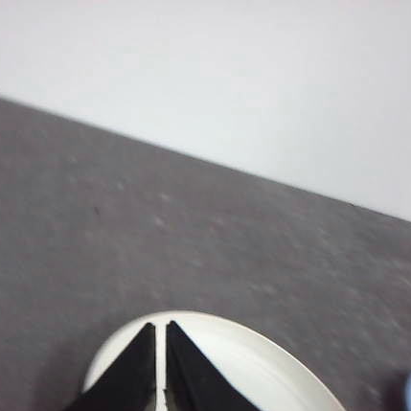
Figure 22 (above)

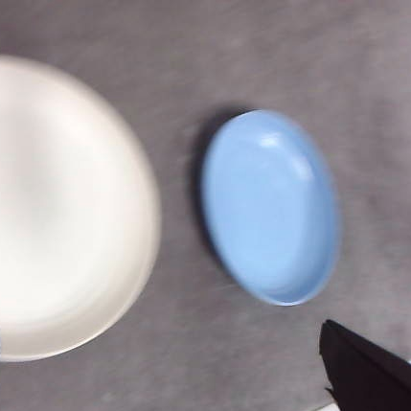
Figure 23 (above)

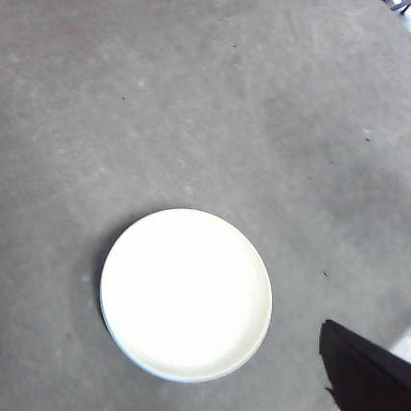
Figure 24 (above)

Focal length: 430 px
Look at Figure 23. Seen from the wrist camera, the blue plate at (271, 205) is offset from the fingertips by 0.117 meters right.
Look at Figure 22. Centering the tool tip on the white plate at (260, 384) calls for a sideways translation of 0.078 meters right.
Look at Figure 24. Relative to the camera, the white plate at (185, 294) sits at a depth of 0.520 meters.
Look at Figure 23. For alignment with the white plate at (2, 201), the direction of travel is left.
